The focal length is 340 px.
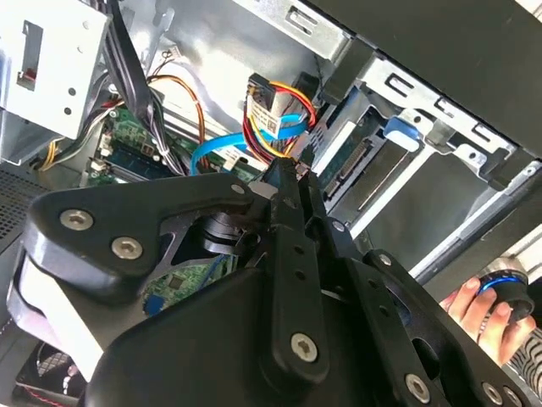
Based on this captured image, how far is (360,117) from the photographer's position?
0.166 meters

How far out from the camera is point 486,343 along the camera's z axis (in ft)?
1.258

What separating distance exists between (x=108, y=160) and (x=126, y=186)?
23.8cm

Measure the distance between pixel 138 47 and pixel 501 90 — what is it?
0.217 metres

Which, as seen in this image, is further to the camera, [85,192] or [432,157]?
[432,157]

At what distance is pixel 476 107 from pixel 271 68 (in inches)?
7.66

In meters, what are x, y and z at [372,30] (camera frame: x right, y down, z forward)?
(0.037, -0.062, 0.120)

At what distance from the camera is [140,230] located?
7.6 cm

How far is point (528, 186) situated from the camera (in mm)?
158

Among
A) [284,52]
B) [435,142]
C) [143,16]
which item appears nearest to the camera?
[435,142]

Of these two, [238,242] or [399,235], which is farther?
[399,235]

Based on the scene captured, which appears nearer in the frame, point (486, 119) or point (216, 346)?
point (216, 346)

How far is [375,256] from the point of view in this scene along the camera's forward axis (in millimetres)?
118

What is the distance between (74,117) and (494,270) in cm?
45.3

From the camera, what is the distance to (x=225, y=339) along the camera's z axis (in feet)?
0.212

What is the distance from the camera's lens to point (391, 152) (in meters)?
0.169

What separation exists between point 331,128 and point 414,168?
1.95 inches

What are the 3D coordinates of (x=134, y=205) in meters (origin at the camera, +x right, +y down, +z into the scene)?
(-0.033, 0.001, 0.082)

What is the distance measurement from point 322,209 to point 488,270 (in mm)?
369

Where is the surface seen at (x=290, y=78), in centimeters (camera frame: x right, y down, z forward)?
(1.9, -10.9, 29.6)

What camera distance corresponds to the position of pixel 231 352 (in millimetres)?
63

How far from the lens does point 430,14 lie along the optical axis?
4.59 inches

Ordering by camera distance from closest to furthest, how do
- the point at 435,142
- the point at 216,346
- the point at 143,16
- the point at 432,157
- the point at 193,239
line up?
1. the point at 216,346
2. the point at 193,239
3. the point at 435,142
4. the point at 143,16
5. the point at 432,157
